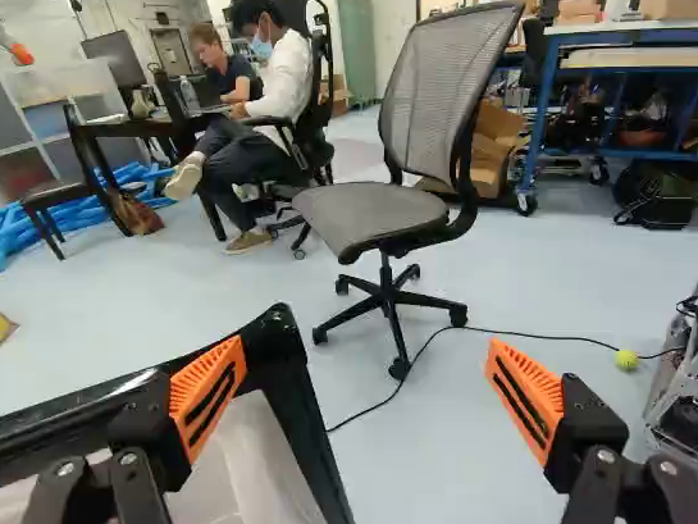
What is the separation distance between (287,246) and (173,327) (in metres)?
0.824

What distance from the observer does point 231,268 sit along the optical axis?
1.891 m

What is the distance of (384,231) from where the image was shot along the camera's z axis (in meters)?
0.842

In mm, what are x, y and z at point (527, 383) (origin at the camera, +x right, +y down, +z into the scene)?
(81, 55, 129)

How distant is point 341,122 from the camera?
239.46 inches

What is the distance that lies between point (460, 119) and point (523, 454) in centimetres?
95.9

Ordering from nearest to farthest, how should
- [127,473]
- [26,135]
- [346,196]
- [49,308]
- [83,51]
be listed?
1. [127,473]
2. [346,196]
3. [49,308]
4. [26,135]
5. [83,51]

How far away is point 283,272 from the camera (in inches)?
70.19

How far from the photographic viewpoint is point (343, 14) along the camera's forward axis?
565.4 centimetres

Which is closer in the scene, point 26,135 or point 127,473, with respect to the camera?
point 127,473

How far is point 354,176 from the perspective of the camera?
3220mm

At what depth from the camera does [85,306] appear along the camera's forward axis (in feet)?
5.660

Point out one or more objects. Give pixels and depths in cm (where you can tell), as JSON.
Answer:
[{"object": "office chair", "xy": [386, 212], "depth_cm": 96.1}, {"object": "cable", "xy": [419, 352]}]

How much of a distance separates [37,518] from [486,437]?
1.027m

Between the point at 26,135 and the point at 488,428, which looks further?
the point at 26,135

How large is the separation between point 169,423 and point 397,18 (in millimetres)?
7334

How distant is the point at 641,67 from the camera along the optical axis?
144.2cm

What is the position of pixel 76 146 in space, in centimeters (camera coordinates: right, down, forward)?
(-190.1, -80.0, 225.5)
